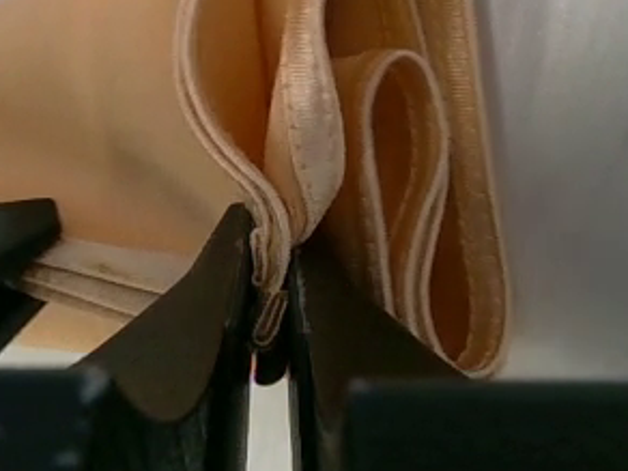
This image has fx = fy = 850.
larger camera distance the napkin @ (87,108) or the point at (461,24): napkin @ (87,108)
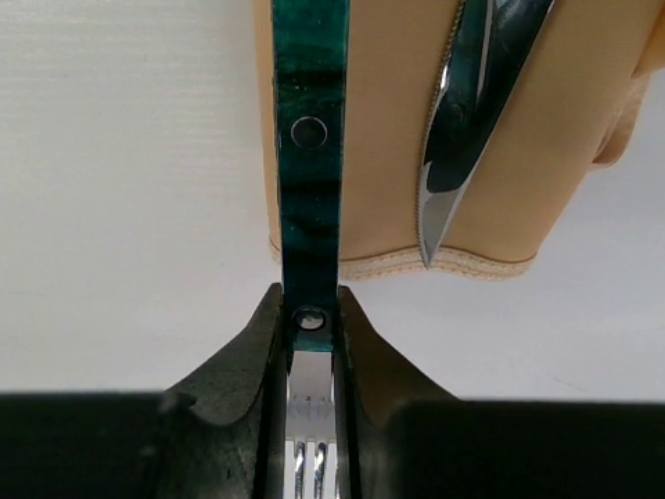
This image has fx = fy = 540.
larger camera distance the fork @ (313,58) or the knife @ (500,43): knife
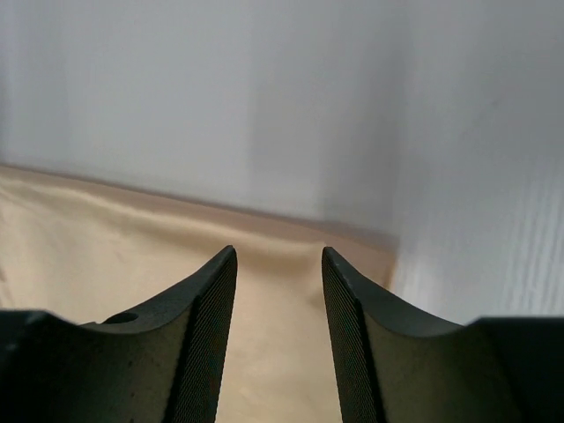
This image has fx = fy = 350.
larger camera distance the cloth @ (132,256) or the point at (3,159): point at (3,159)
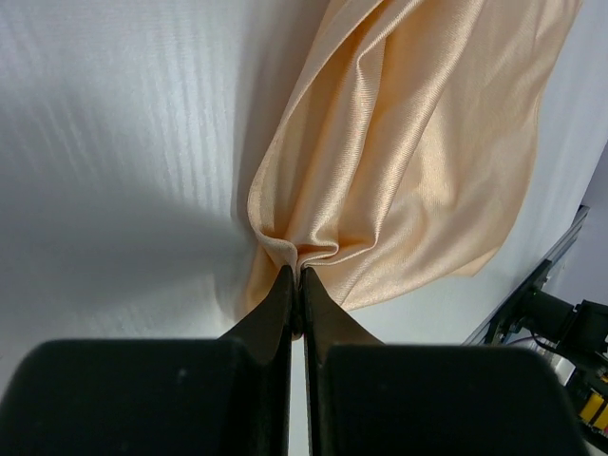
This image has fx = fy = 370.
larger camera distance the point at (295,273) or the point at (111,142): point at (295,273)
